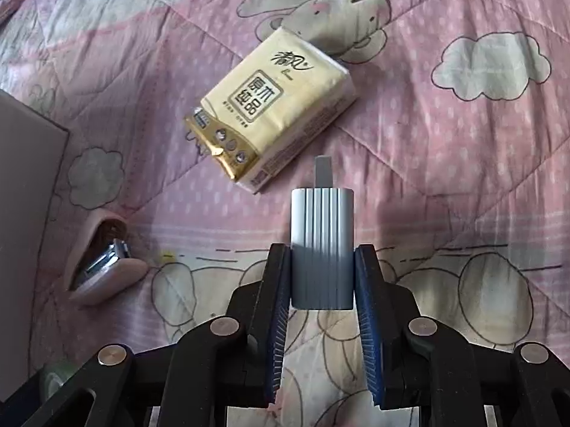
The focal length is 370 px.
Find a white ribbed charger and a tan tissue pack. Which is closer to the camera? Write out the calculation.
White ribbed charger: at (321, 221), depth ≈ 12.3 cm
Tan tissue pack: at (287, 90), depth ≈ 17.4 cm
Compare the depths: 12.3 < 17.4
Closer: white ribbed charger
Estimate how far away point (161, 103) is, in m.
0.230
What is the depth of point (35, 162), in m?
0.220
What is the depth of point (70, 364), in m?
0.180
